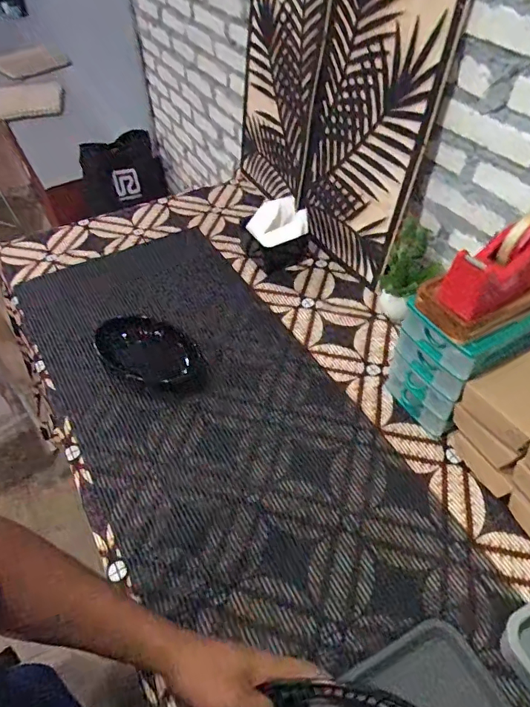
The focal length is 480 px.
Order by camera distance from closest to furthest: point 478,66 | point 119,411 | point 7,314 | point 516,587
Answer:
point 516,587 < point 478,66 < point 119,411 < point 7,314

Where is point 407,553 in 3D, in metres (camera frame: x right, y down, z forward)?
(0.198, 0.279, 0.674)

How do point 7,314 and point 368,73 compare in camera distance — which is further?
point 7,314

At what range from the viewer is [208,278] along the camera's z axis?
1135 mm

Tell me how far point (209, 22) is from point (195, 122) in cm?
34.7

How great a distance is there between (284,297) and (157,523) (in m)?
0.540

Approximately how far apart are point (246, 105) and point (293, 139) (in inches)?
10.24

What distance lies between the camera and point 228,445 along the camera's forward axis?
803 millimetres

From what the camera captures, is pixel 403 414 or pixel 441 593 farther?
pixel 403 414

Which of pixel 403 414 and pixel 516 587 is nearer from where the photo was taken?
pixel 516 587

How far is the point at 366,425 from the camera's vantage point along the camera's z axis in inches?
32.18

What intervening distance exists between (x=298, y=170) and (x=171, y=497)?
2.796ft

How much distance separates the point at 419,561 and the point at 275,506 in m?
0.212

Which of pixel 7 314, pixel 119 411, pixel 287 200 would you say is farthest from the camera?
pixel 7 314

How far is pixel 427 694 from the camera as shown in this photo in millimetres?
562

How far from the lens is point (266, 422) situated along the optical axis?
830mm

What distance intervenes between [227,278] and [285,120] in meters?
0.398

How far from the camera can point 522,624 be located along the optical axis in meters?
0.595

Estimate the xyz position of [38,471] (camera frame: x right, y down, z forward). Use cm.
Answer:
(-81.8, 42.7, 174.0)

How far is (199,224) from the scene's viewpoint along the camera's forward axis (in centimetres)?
123.8

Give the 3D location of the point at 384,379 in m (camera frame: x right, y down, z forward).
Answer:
(0.219, 0.049, 0.888)

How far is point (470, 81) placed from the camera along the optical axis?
74.9cm

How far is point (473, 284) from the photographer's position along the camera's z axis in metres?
0.608
